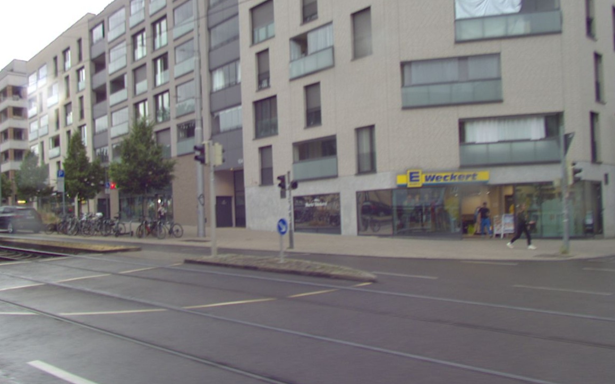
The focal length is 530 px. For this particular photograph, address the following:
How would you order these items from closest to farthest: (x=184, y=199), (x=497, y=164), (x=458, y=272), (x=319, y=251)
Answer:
(x=458, y=272)
(x=319, y=251)
(x=497, y=164)
(x=184, y=199)

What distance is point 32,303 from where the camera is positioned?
8956 mm

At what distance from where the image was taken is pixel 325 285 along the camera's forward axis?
1070cm

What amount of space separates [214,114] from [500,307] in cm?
3023

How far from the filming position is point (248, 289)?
10368 millimetres

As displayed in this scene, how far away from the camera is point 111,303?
9.01 m

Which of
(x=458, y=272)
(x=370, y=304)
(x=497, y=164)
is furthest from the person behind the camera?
(x=497, y=164)

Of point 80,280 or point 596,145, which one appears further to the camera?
point 596,145

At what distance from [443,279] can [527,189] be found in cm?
1495

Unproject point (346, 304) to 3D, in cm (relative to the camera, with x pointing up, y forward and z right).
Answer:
(-178, 870, 61)

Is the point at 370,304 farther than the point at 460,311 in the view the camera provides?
Yes

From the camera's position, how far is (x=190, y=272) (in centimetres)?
1308

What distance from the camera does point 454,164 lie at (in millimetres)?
25745

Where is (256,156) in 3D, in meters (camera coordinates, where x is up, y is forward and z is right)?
(2.16, 32.81, -3.20)

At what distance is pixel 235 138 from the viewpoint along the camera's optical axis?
1364 inches

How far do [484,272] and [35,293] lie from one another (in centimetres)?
1089

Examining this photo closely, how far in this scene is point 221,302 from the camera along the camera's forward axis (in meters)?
9.04

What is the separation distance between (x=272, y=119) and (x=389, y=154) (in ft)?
30.0

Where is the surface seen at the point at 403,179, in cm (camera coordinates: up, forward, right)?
(57, 2589, 446)

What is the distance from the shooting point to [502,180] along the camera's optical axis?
83.8ft

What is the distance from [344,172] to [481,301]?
19.2 meters

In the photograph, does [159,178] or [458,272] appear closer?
[458,272]

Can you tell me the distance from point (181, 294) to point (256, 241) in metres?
18.0
